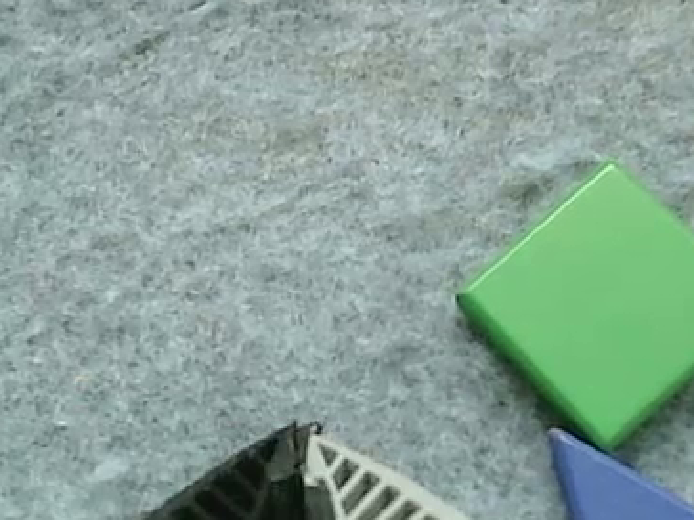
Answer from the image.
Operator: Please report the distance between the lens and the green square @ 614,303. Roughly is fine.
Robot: Maybe 0.14 m.
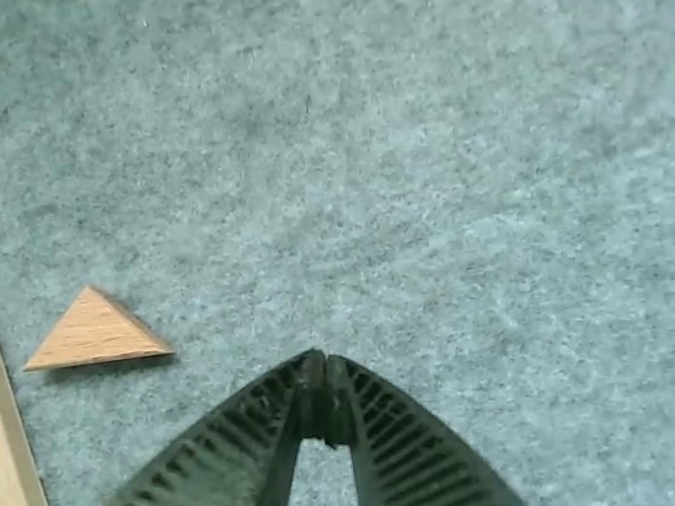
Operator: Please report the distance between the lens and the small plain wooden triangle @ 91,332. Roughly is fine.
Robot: Maybe 0.18 m.
